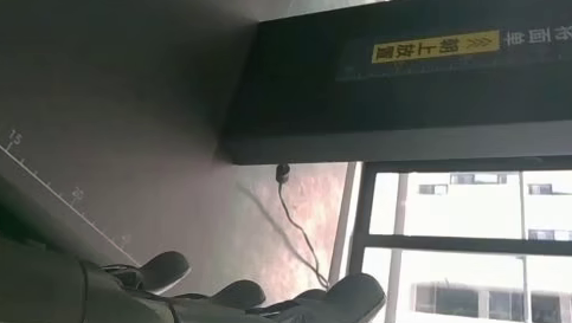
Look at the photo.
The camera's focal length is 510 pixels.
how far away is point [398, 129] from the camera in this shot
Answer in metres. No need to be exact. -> The depth of point [398, 129] is 0.35 m.
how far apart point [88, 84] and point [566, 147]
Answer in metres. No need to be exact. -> A straight line from point [88, 84] to point [566, 147] would be 0.29 m long.
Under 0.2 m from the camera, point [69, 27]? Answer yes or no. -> no
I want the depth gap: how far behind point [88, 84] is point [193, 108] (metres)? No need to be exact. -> The difference in camera distance, point [193, 108] minus point [88, 84], is 0.10 m.
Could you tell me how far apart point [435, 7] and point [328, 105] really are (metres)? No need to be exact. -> The real-world distance between point [435, 7] and point [328, 105] is approximately 0.12 m.
